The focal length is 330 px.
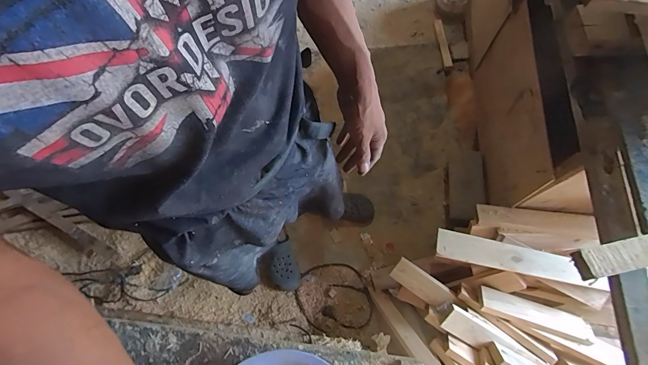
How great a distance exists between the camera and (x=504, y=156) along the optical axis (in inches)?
44.73

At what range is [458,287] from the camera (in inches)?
42.48

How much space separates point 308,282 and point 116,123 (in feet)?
3.80

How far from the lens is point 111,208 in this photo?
0.29 metres

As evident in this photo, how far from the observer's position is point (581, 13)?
63.4 centimetres

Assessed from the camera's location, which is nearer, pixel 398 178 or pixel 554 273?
pixel 554 273

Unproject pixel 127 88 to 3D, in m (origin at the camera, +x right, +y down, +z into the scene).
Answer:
(-0.107, -0.051, 0.179)

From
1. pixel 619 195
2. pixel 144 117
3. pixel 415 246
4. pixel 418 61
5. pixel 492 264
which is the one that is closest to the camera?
pixel 144 117

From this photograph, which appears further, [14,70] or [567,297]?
[567,297]

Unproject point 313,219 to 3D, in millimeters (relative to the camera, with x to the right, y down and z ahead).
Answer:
(-42, 153, 1365)

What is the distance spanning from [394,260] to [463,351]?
0.38 metres

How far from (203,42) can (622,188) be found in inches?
27.64

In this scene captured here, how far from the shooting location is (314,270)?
128.8 centimetres

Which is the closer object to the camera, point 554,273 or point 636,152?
point 636,152

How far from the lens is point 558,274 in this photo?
0.92m

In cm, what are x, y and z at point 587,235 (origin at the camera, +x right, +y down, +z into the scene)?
(77.2, 15.4, 96.0)

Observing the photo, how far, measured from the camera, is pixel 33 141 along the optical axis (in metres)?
0.17

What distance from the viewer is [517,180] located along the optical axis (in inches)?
41.29

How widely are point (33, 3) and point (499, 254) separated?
1045 millimetres

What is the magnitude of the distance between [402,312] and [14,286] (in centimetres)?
104.0

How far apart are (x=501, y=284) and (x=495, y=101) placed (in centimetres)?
66.6

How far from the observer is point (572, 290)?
94.2 centimetres

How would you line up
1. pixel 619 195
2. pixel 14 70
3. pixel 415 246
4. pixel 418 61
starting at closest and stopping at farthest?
pixel 14 70, pixel 619 195, pixel 415 246, pixel 418 61
